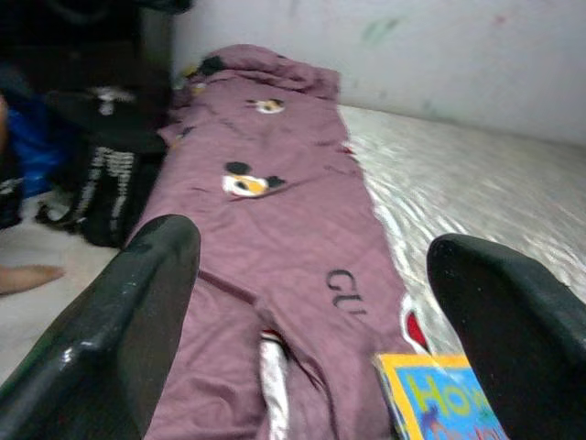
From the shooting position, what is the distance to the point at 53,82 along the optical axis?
0.972 metres

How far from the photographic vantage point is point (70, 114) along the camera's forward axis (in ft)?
3.367

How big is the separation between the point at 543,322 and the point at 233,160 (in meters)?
0.796

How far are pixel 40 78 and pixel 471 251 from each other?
1190 mm

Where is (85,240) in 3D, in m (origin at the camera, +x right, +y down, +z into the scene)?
(-0.623, 0.062, 1.096)

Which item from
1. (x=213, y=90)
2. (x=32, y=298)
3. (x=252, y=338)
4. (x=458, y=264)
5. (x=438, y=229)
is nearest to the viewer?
(x=458, y=264)

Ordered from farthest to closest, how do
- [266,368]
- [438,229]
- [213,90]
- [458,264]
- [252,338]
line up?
[213,90], [438,229], [252,338], [266,368], [458,264]

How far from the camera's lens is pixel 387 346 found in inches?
17.99

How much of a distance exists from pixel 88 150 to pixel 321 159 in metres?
0.641

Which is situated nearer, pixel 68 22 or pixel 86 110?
pixel 68 22

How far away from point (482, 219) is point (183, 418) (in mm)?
774

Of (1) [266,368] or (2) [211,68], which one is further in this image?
(2) [211,68]

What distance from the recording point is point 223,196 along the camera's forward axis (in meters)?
0.699

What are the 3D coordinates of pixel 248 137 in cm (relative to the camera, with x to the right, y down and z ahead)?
(-11.8, -20.9, 93.4)

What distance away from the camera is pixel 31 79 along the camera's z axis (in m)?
0.963

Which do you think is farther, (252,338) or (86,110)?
(86,110)

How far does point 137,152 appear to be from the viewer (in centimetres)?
103.7

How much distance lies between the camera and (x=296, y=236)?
62.8 cm

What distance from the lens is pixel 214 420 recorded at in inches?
13.10

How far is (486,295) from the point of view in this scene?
7.7cm

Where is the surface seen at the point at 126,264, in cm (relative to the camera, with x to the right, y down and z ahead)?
(-3.2, 0.8, 7.0)

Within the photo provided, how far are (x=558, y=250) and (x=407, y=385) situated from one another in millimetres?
609

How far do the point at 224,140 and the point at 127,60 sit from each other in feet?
1.190
